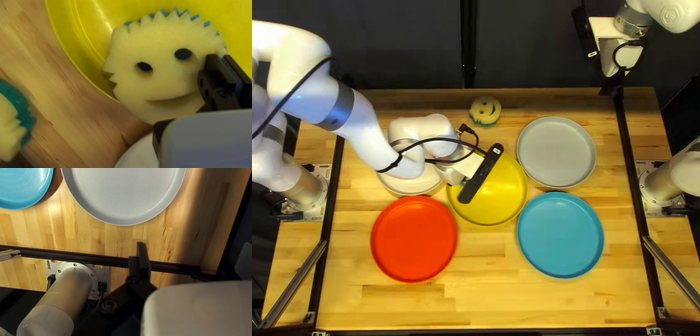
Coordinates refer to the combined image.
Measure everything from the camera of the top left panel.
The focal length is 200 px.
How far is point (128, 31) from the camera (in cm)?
15.5
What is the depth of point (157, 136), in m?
0.10
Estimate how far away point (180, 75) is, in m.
0.16
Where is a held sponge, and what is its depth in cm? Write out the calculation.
Pixel: (163, 42)
Opposite edges: (114, 82), (226, 44)
Size in pixels = √((226 - 114)² + (82 - 44)²) = 118 px
True size ≈ 9.3 cm
Depth = focal length × true size / size in pixels = 200 × 9.3 / 118 = 15.8 cm
